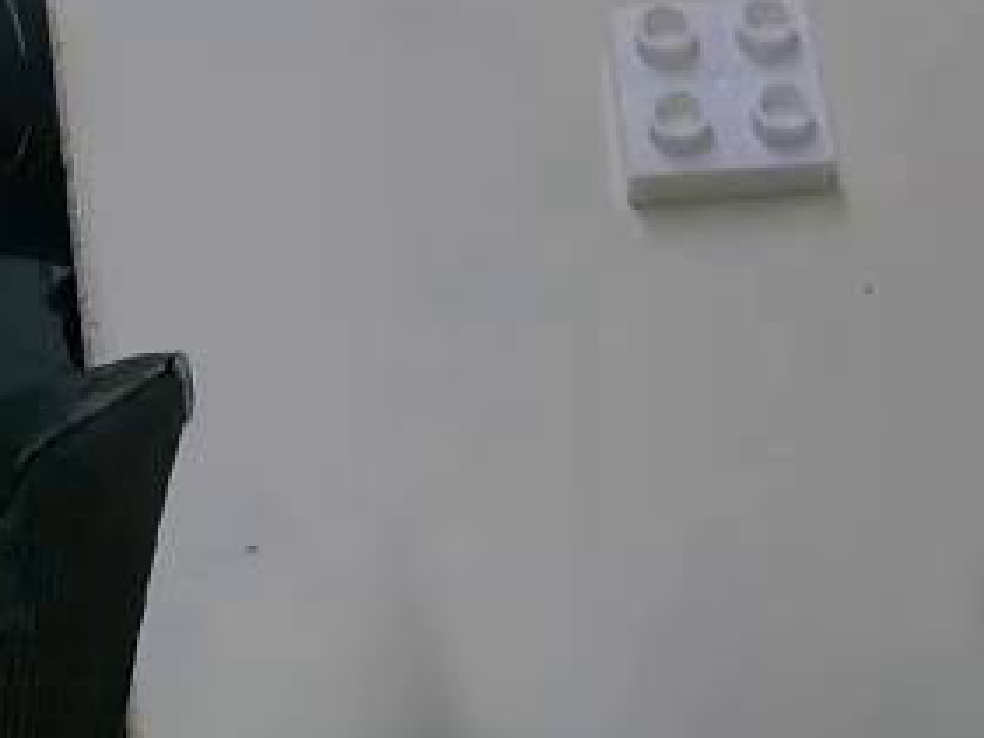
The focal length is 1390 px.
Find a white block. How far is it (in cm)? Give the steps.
Position in the image: (719, 82)
Endpoints: (621, 107), (820, 90)
Size in pixels = √((820 − 621)² + (107 − 90)²) = 200 px
True size ≈ 3.1 cm
Distance from the camera = focal length × true size / size in pixels = 1390 × 3.1 / 200 = 21.5 cm
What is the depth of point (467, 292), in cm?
20.6
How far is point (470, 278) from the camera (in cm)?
20.7
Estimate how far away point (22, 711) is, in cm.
7.0
